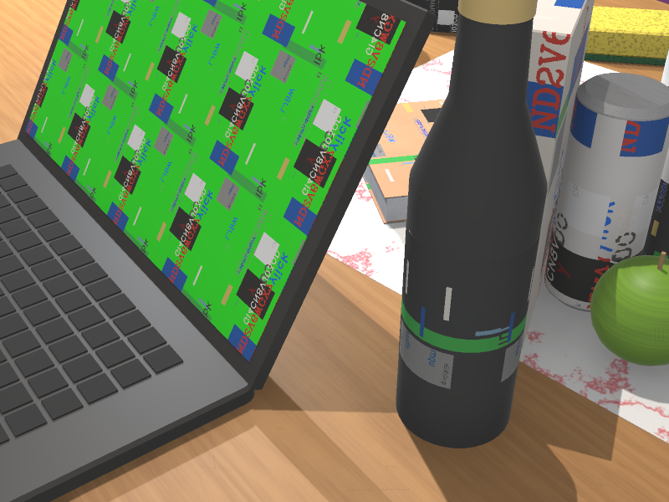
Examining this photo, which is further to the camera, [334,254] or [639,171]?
[334,254]

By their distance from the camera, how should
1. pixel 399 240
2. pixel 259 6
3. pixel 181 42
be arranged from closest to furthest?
pixel 259 6 → pixel 181 42 → pixel 399 240

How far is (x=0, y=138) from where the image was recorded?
709mm

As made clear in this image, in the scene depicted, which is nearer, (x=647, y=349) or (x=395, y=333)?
(x=647, y=349)

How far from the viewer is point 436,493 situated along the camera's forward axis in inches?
16.58

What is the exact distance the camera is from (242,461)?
1.433 feet

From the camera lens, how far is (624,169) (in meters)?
0.470

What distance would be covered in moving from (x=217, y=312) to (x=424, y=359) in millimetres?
129

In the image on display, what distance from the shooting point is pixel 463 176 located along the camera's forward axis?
0.362m

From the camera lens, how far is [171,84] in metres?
0.547

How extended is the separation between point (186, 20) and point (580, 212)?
26.2 centimetres

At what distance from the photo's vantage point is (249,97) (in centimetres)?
49.3

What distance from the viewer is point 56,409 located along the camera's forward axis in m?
0.447

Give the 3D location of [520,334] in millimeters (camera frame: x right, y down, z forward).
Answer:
(88, 39, 419)

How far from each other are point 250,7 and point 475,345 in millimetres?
234

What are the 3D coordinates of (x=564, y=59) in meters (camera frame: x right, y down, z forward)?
(0.102, -0.085, 0.395)

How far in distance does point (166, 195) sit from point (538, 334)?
23.5cm
